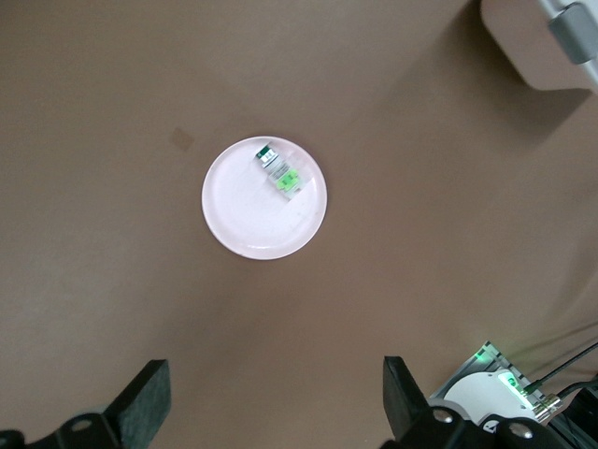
Side to side, the width of the pink plate is about 0.186 m.
Measured from the camera, the pink plate is 0.552 m away.
